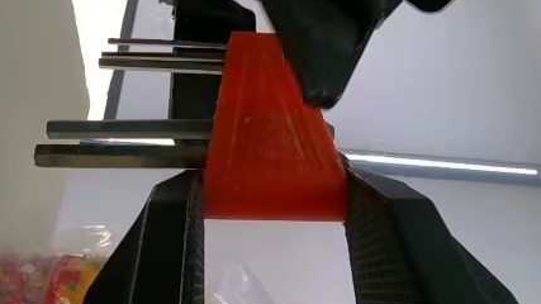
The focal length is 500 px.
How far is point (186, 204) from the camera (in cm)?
8.2
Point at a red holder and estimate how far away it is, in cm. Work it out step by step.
Pixel: (267, 133)
Opposite edges: (213, 125), (327, 127)
Span in pixels = √((327 − 213)² + (127 − 125)²) = 114 px
True span ≈ 2.3 cm
Distance = focal length × true span ÷ span in pixels = 500 × 2.3 ÷ 114 = 10.1 cm
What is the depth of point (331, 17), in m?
0.089
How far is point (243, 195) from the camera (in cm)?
9.6
